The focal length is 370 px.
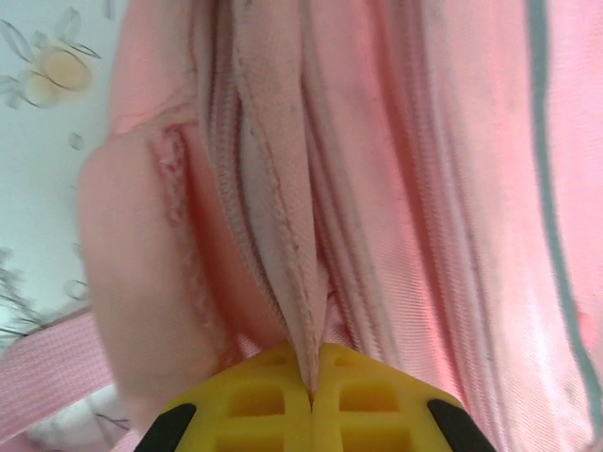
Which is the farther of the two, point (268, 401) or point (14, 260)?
point (14, 260)

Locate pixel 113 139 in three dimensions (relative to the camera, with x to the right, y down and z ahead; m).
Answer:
(-0.060, -0.027, 0.114)

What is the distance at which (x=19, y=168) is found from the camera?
108 mm

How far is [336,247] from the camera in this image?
126 millimetres

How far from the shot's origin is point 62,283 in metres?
0.116

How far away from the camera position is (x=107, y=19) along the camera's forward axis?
11.5 centimetres

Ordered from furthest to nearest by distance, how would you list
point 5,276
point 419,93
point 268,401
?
point 419,93 → point 5,276 → point 268,401

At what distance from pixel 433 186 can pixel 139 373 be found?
0.386 ft

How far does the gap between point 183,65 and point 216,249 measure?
57 millimetres

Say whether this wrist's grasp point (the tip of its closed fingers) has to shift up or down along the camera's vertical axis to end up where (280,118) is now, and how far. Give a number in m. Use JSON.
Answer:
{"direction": "up", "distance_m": 0.060}

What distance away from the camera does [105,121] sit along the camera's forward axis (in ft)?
0.385

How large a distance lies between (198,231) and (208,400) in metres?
0.061

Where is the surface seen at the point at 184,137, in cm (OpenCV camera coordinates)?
(-3.7, -2.7, 11.2)

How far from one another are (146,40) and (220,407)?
0.358ft

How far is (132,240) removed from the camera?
110mm

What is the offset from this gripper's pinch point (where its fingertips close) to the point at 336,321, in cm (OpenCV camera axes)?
(1.0, -0.1, 3.7)

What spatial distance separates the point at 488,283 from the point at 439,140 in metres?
0.060

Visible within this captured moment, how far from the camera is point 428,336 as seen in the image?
0.140 metres

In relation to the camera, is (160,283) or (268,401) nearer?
(268,401)

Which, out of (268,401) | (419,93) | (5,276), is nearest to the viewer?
(268,401)

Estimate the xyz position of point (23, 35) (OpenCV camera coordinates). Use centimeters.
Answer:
(-8.2, -5.6, 10.6)

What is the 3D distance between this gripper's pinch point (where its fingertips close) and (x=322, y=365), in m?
0.018

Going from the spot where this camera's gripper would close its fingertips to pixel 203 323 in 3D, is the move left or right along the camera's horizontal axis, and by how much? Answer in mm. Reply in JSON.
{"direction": "left", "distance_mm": 34}

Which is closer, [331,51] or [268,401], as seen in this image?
[268,401]

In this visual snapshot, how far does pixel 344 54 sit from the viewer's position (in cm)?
12.5

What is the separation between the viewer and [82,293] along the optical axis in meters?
0.119

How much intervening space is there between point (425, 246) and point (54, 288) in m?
0.128
